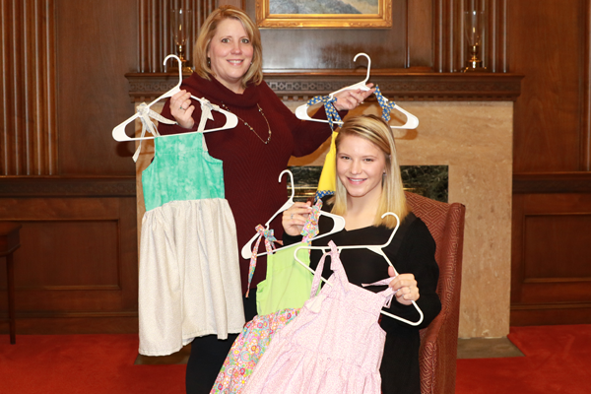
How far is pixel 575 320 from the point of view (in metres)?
4.02

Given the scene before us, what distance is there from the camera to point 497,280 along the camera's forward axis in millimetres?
3746

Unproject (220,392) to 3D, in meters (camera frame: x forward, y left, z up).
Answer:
(1.82, 0.24, -0.61)

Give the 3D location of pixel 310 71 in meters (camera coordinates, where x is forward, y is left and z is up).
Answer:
(3.77, -0.10, 0.81)

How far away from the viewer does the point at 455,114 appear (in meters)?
3.65

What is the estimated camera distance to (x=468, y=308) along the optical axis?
377 cm

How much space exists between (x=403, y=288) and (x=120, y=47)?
2.81 m

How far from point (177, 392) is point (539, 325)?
248 cm

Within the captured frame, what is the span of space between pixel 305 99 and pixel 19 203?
1.98 meters

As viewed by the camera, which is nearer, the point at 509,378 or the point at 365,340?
the point at 365,340

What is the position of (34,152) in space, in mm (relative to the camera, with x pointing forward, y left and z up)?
(3820, 1705, 293)

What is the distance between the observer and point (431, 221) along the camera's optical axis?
2.19 metres

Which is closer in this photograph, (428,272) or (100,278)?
(428,272)

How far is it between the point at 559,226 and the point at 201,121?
9.76 ft

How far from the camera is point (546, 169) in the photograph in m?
3.97

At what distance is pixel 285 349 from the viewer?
5.63 feet

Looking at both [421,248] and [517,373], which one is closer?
[421,248]

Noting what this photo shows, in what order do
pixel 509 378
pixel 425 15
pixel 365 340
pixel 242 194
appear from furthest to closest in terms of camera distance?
pixel 425 15
pixel 509 378
pixel 242 194
pixel 365 340

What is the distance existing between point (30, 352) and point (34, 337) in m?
0.29

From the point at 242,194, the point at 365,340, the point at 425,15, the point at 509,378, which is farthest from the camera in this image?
the point at 425,15

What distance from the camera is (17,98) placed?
3.76 m

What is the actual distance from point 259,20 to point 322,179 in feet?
6.34

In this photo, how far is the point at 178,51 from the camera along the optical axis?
3.64 m
